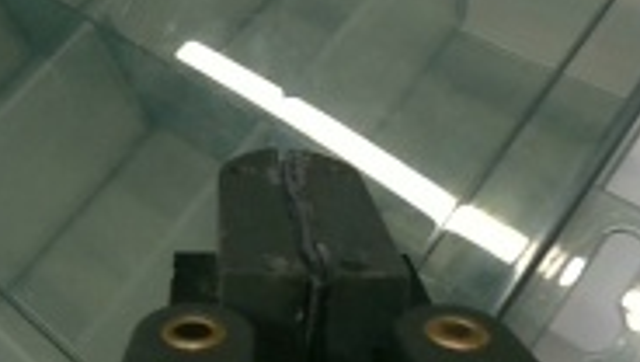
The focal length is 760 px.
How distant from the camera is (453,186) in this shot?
0.169m

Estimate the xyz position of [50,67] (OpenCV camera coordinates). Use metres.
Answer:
(-0.055, -0.023, 0.148)

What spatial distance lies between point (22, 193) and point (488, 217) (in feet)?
0.322

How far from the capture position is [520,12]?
176 mm

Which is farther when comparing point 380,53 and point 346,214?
point 380,53

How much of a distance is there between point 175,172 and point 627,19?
10.0cm

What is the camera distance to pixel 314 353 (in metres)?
0.082

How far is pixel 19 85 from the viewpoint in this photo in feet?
0.665

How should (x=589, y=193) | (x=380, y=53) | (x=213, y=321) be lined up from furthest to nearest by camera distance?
(x=380, y=53)
(x=589, y=193)
(x=213, y=321)

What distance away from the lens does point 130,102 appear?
17.3 centimetres

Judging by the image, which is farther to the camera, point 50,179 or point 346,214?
point 50,179

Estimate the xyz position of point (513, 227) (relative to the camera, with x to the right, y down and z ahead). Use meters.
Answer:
(0.029, 0.007, 0.120)

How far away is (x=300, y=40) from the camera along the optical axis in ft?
0.641

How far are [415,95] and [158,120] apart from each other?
0.061 metres

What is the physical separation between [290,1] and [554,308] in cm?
11.5

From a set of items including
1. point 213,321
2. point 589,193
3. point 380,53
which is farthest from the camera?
point 380,53

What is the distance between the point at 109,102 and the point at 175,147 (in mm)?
22

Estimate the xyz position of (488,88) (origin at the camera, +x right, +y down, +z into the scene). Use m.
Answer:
(0.038, -0.021, 0.179)

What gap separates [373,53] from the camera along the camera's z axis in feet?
0.518

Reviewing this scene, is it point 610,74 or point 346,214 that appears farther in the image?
point 610,74

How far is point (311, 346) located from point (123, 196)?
0.108 metres

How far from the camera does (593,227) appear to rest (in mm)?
124

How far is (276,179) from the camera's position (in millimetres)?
100
